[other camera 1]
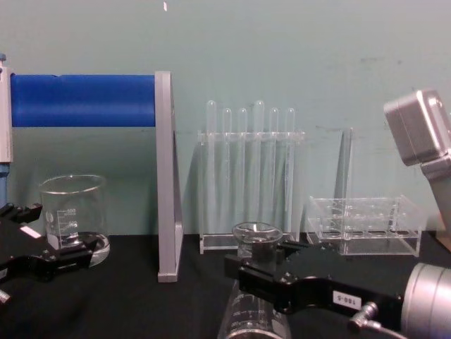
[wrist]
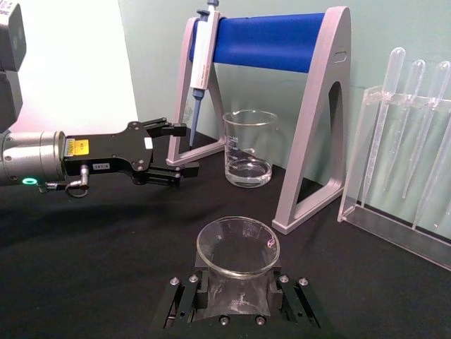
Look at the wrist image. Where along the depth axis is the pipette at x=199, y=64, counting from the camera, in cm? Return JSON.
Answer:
{"answer_cm": 45.2}
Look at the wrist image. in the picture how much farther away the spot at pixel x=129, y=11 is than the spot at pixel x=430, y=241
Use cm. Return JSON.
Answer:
{"answer_cm": 49.9}
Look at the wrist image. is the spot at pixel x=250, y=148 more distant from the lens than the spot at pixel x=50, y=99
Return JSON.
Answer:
{"answer": false}
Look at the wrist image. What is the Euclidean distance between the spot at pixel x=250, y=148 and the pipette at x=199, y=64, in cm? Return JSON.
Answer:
{"answer_cm": 16.0}
